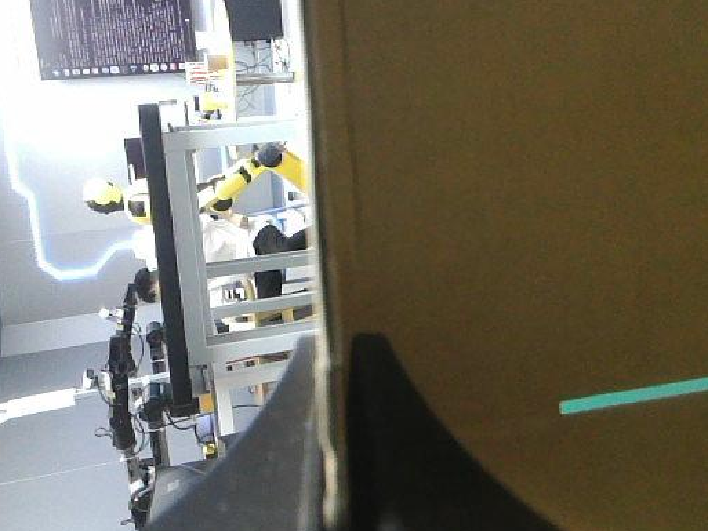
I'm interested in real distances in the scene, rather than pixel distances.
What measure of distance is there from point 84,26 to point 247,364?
373.8 centimetres

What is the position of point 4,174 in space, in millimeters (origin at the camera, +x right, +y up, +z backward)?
(-2305, 604, -4475)

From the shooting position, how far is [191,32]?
444.5 centimetres

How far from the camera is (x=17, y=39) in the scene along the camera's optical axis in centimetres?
428.4

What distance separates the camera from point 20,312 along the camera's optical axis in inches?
184.72

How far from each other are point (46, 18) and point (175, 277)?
12.320 ft

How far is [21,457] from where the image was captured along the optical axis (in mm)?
3530

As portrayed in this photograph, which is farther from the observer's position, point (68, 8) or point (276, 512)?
point (68, 8)

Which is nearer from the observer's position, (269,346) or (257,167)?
(269,346)

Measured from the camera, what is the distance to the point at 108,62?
440.2cm

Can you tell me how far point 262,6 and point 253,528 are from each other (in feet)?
14.256

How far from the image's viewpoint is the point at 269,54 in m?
4.144

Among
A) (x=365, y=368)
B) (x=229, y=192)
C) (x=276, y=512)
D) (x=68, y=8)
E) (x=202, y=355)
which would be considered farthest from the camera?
(x=68, y=8)

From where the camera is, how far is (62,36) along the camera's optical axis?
4314 mm

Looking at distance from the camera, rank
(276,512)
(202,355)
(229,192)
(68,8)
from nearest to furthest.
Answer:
(276,512), (202,355), (229,192), (68,8)

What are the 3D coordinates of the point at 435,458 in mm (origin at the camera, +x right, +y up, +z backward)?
(9, -22, -81)

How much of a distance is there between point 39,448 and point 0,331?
1426 millimetres

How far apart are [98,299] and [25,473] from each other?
60.66 inches

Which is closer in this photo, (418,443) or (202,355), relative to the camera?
(418,443)

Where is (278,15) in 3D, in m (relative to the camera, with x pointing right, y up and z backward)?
(-0.467, 1.540, -4.090)

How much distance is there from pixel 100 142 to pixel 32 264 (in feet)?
3.109

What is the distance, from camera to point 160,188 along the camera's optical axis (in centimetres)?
126.1

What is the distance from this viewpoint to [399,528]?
2.64 inches
